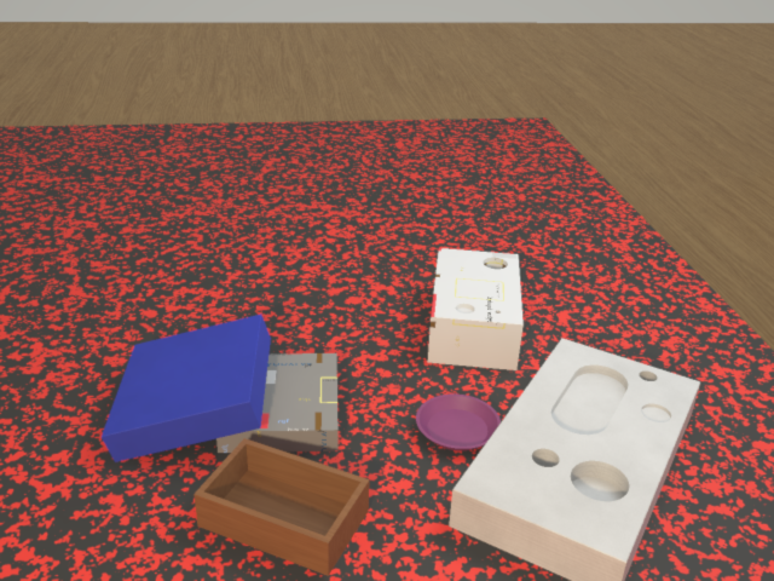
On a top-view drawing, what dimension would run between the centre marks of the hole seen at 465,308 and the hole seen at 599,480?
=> 192 mm
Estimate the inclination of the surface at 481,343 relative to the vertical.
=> 0 degrees
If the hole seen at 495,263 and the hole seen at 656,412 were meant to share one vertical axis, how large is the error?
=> 210 mm
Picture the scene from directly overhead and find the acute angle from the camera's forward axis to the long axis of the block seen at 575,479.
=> 29 degrees
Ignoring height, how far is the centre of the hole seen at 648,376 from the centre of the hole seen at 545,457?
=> 130 mm
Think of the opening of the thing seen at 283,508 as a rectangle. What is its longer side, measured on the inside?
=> 82 mm
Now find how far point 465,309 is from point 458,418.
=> 100 mm
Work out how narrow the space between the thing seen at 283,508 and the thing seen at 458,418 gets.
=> 72 mm
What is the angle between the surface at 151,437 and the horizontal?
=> 90 degrees
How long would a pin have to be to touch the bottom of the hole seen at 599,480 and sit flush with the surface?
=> 14 mm
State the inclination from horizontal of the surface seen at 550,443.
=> 2 degrees
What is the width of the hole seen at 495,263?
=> 22 mm
